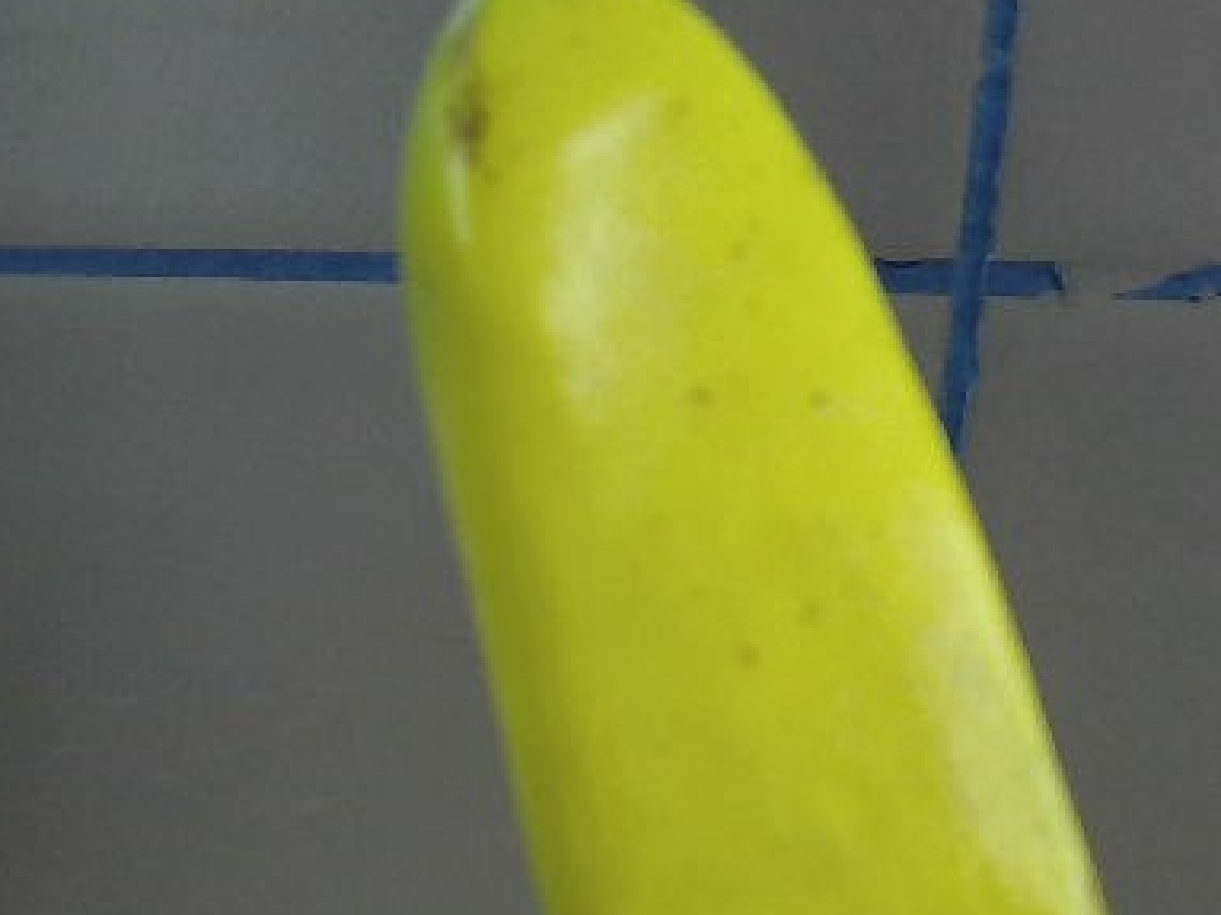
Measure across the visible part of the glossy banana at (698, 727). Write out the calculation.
Real size ≈ 4.7 cm
Edges: (515, 771), (1021, 652)
Apparent size = sqrt((1021 - 515)^2 + (771 - 652)^2) = 520 px
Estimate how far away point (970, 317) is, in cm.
40.0
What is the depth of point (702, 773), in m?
0.12
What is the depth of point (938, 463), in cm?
14.0
